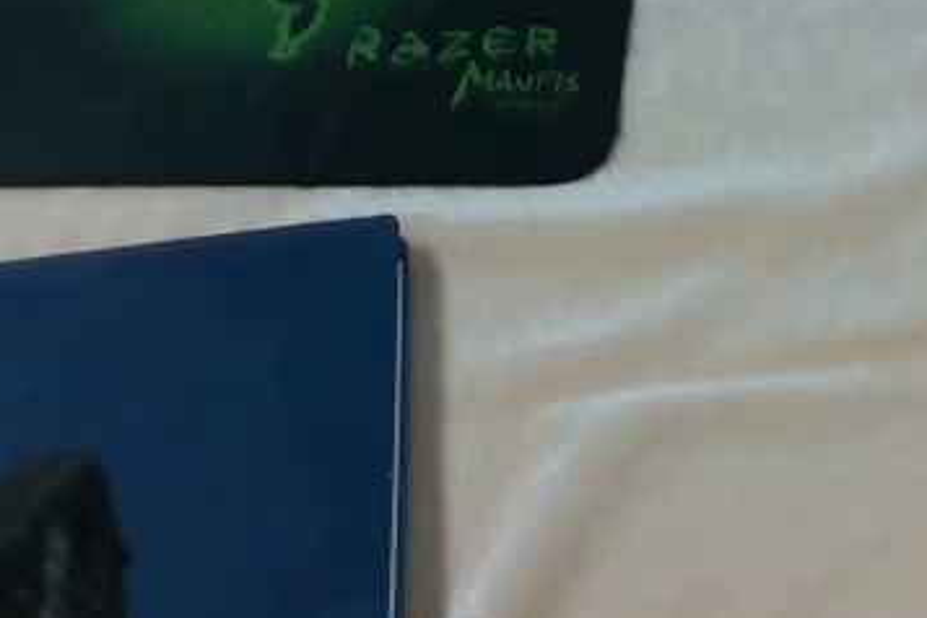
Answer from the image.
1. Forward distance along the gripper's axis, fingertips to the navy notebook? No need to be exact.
11in along the approach axis.
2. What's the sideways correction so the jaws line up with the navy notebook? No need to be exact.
My estimate is 5in left.
